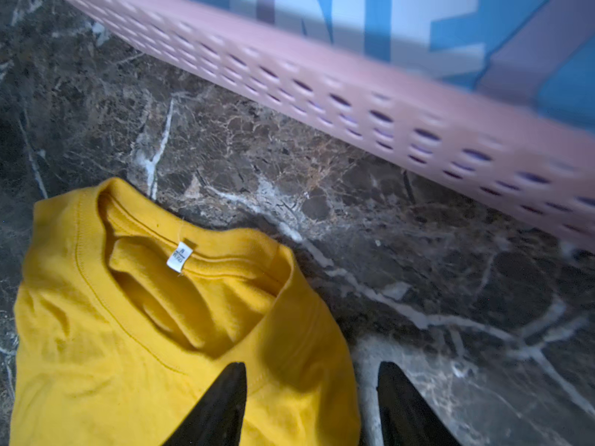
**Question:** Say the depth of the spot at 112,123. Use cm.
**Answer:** 20.0 centimeters.

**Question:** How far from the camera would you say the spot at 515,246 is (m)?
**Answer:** 0.109 meters.

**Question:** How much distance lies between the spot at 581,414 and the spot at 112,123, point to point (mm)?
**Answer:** 317 millimeters.

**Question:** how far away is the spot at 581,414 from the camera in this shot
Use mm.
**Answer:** 98 millimeters.

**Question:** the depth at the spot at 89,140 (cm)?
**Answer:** 20.9 centimeters.

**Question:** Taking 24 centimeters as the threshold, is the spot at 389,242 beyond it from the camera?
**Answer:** No.

